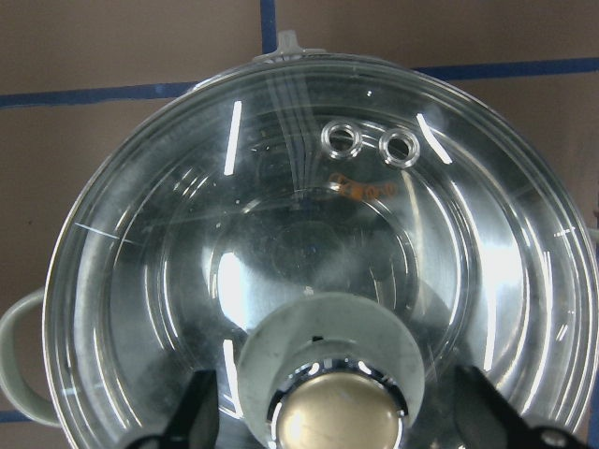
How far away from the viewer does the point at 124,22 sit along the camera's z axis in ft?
0.970

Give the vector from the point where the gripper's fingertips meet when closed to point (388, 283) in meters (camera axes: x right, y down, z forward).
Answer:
(0.046, -0.018, 0.127)

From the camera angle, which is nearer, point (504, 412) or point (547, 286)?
point (504, 412)

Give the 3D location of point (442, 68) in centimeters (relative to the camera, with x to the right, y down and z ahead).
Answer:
(9.8, -10.9, 30.4)

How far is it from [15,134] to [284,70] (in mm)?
233

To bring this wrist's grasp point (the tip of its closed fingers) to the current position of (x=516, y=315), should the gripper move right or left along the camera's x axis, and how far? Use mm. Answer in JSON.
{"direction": "right", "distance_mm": 95}

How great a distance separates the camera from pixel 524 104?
0.308 metres

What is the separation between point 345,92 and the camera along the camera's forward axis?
18.5 cm

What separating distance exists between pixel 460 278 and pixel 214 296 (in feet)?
0.503

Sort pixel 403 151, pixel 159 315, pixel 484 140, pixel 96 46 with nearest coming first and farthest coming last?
pixel 484 140 → pixel 403 151 → pixel 159 315 → pixel 96 46

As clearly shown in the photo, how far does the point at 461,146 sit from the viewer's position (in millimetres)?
192

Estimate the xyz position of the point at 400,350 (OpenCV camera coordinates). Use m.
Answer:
(0.035, 0.045, 0.156)

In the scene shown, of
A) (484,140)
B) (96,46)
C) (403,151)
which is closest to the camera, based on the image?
(484,140)

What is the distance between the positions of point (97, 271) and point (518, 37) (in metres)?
0.304

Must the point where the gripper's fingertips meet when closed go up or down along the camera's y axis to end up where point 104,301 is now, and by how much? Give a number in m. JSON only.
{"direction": "up", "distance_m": 0.022}

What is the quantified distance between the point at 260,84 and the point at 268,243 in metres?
0.124

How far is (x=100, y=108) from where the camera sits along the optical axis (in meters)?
0.304

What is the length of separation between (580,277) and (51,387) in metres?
0.233

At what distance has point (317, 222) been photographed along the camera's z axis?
0.280 metres

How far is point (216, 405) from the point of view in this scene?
0.123 m

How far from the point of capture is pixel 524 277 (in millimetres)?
207

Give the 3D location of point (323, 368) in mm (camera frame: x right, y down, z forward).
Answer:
(7, 44, 132)

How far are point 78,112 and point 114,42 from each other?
0.180ft

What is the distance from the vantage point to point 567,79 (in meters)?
0.306

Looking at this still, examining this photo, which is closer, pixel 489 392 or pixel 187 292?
pixel 489 392

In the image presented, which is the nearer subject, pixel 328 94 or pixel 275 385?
pixel 275 385

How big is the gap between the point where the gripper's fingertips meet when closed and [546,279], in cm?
11.2
